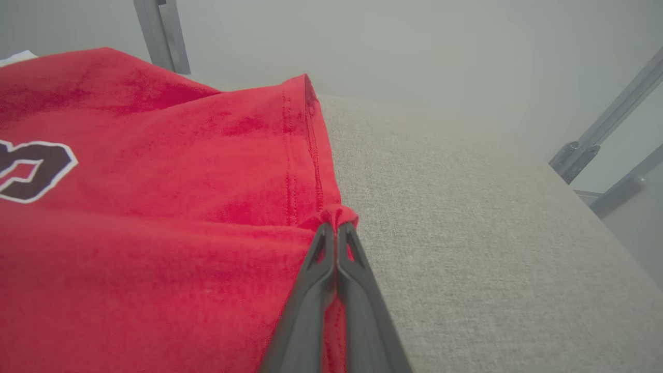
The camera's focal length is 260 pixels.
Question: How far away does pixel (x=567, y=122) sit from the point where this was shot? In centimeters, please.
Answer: 60.8 centimeters

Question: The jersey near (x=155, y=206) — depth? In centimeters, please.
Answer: 12.8 centimeters

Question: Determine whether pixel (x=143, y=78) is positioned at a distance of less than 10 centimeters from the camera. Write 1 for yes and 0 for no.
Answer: 0

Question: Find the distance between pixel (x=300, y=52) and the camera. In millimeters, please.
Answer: 508 millimeters

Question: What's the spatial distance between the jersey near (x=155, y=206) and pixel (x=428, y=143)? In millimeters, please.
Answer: 223 millimeters

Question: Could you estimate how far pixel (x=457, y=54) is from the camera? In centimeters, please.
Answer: 50.6 centimeters

